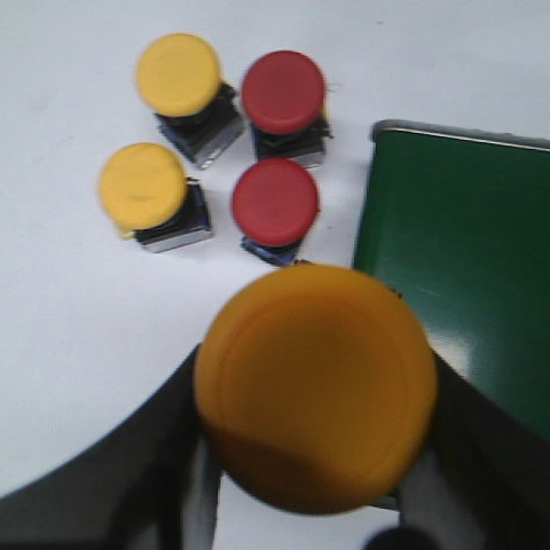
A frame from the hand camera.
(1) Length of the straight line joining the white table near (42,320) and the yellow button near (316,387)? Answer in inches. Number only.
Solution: 10
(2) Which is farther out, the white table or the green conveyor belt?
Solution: white table
